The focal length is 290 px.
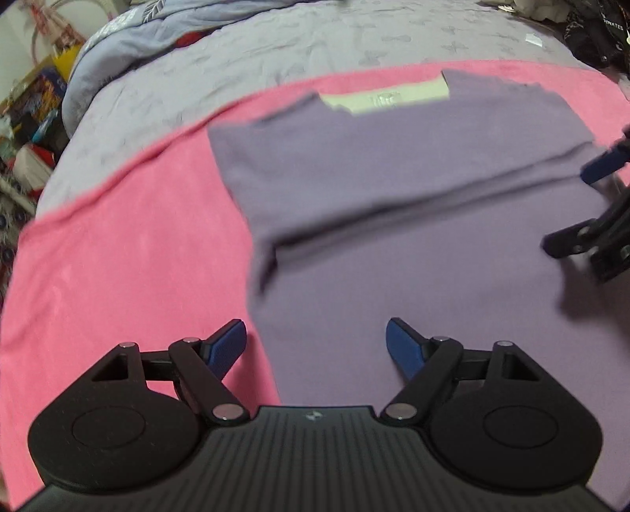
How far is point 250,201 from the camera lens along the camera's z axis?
0.191 m

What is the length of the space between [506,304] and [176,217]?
0.245 metres

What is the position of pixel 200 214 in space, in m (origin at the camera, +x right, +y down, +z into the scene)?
(-0.091, -0.032, 0.217)

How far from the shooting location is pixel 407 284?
6.15 inches

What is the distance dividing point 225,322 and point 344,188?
11.0 cm

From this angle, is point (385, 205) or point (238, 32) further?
point (238, 32)

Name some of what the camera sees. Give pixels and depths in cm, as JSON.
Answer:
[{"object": "purple shirt", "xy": [414, 220], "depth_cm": 17.5}]

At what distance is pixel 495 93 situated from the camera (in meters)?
0.235

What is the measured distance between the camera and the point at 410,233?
0.173m

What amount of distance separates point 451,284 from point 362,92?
0.225m

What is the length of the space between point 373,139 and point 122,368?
8.52 inches

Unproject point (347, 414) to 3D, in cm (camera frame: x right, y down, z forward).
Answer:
(0.7, 3.6, 6.0)

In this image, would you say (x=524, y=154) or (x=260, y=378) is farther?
(x=524, y=154)

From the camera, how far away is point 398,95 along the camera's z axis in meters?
0.262

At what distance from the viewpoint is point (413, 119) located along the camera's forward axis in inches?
8.77

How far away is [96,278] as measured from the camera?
0.684 ft

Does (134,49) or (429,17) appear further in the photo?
(134,49)

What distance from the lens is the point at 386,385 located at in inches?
5.15
